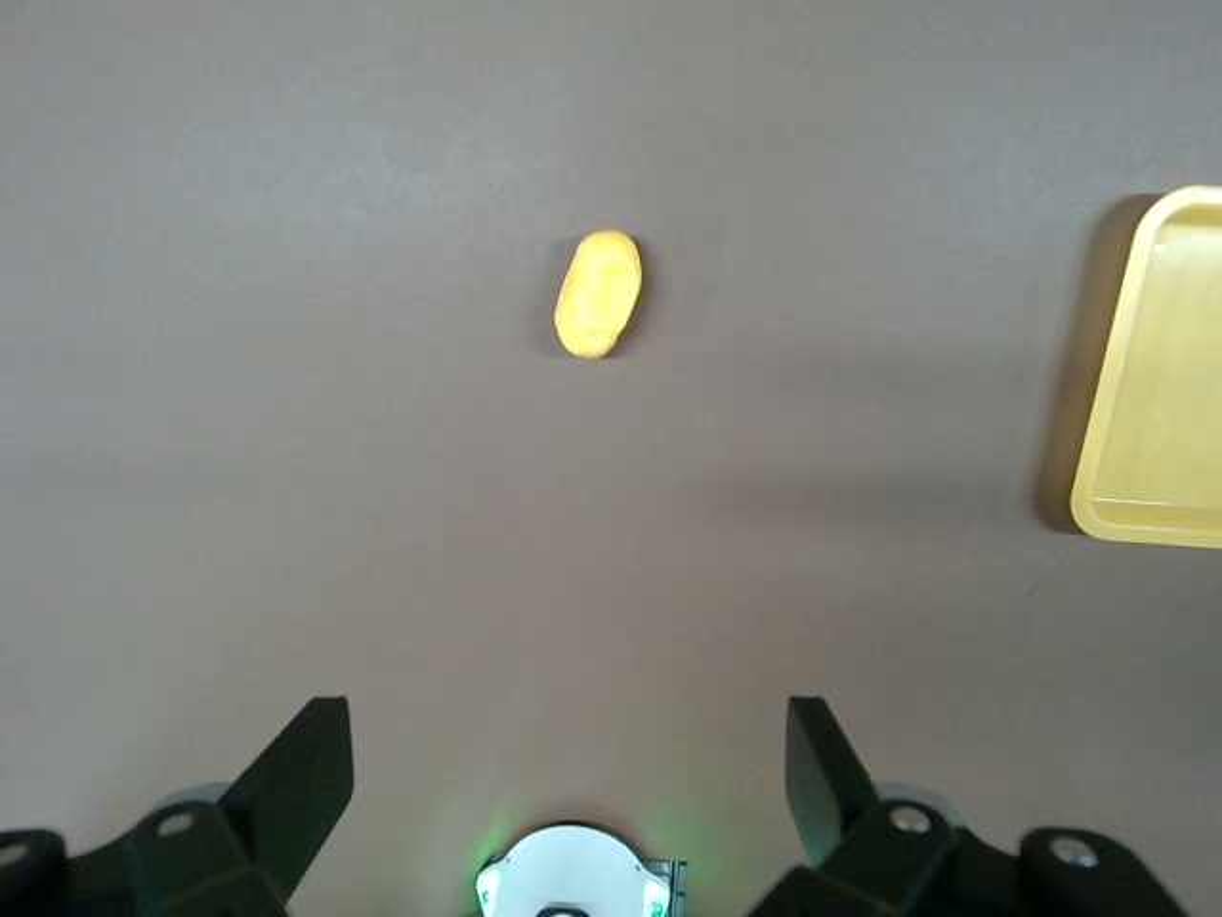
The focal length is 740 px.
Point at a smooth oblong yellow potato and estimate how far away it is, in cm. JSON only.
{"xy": [600, 287], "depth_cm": 52.3}
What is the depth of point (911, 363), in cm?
56.8
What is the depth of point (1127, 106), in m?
0.52
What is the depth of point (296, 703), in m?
0.68
